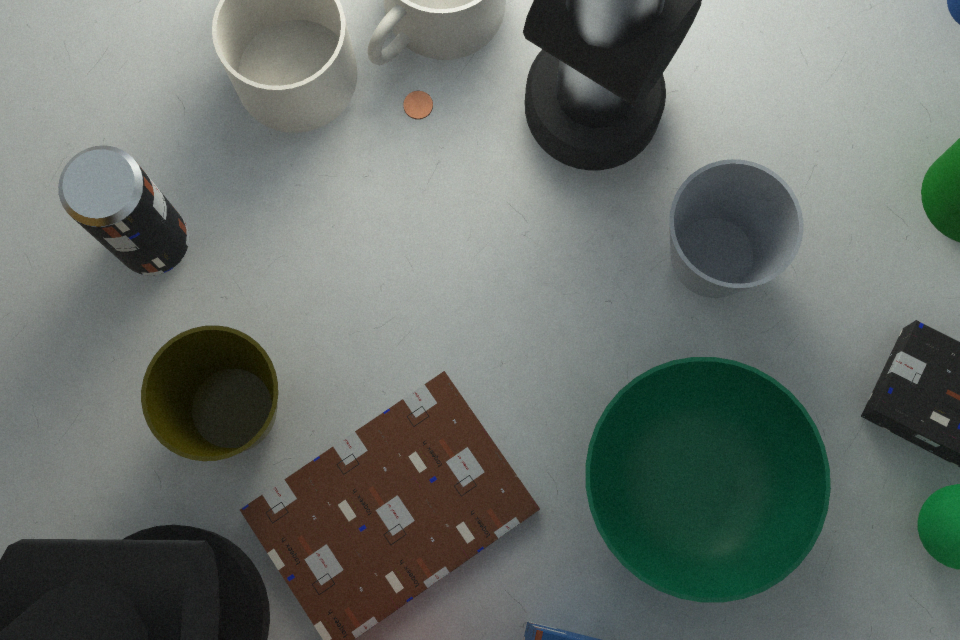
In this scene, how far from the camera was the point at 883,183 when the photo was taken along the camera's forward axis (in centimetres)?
91.9

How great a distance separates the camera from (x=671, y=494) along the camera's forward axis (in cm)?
86.9

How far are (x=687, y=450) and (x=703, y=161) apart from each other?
0.214 metres

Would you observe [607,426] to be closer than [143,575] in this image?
No

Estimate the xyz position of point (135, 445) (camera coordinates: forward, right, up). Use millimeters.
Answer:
(882, -242, -88)

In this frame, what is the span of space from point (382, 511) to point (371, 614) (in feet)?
0.226

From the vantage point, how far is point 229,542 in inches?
33.49

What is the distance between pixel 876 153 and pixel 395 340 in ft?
1.243

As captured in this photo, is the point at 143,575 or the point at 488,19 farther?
the point at 488,19

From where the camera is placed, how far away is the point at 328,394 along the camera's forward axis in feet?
2.916

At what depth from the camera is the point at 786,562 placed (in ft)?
2.665

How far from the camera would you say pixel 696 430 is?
87.7 centimetres

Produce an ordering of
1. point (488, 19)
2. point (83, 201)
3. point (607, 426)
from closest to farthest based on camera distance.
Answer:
point (83, 201), point (607, 426), point (488, 19)

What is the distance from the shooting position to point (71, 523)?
0.871 meters

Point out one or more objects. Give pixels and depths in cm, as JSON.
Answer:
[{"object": "coin", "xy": [418, 105], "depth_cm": 93.1}, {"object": "mug", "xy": [436, 28], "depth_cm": 88.9}]

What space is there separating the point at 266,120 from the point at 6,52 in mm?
210

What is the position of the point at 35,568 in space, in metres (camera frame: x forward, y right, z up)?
(0.667, -0.236, -0.132)

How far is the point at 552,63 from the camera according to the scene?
90.3cm
